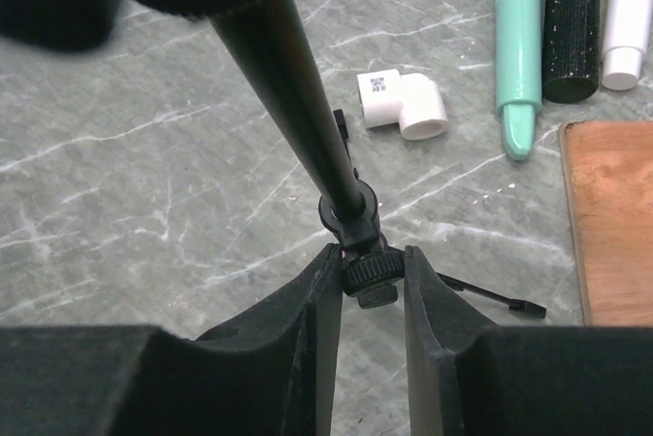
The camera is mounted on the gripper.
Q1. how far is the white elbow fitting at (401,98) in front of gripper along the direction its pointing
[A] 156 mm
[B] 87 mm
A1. A

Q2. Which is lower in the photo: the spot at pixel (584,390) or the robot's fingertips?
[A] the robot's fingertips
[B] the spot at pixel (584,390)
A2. B

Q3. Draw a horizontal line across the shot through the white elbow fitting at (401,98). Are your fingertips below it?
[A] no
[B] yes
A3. B

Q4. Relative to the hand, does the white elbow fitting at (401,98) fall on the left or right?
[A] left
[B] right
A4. B

